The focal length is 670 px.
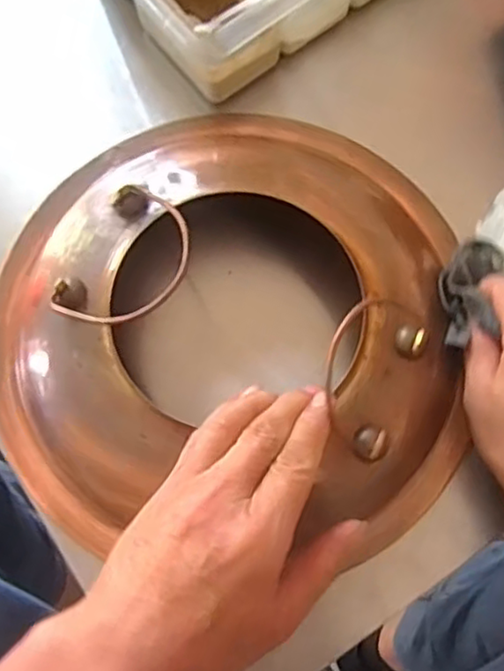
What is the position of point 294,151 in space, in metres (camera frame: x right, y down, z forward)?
(0.028, -0.117, 0.432)

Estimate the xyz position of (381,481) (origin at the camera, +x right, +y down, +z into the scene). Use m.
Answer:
(0.072, 0.081, 0.364)

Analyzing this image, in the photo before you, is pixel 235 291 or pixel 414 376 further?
pixel 235 291

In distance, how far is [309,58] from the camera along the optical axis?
474 millimetres

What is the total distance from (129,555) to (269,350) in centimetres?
19.6

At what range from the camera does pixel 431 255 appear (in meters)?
0.42

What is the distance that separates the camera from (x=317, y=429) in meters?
0.31

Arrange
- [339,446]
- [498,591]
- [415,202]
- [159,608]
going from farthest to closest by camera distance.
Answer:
[498,591] > [415,202] > [339,446] > [159,608]

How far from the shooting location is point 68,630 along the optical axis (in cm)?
28.8

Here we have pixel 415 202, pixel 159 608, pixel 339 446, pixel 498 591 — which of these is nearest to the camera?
pixel 159 608

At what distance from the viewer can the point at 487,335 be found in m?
0.37

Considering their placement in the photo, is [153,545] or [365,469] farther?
[365,469]

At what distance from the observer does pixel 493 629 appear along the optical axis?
53.0cm

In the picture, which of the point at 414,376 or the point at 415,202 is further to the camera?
the point at 415,202

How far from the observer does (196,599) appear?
273 millimetres

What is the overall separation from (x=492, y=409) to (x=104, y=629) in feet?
0.71

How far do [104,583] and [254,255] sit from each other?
239mm

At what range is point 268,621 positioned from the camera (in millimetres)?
282

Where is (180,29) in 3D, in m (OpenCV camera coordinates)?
(-0.040, -0.172, 0.387)

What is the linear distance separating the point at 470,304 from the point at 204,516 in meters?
0.19

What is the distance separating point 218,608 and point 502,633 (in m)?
0.35

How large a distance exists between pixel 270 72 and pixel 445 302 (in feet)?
0.67

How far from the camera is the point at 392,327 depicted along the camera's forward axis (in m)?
0.36
